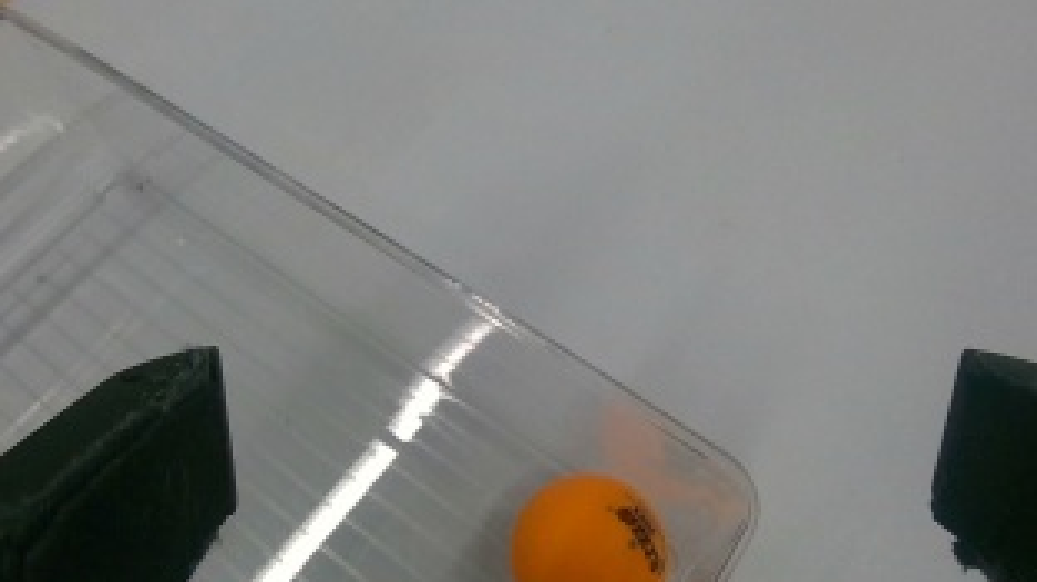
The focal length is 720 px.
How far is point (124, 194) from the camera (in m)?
0.28
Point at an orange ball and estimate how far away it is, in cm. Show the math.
Position in the image: (586, 557)
Opposite edges: (510, 555), (666, 555)
Size in the image = 666 - 510 = 156 px
Real size ≈ 4.0 cm
Depth = focal length · real size / size in the image = 720 · 4.0 / 156 = 18.5 cm
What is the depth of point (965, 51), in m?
0.29
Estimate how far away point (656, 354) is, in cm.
23.9
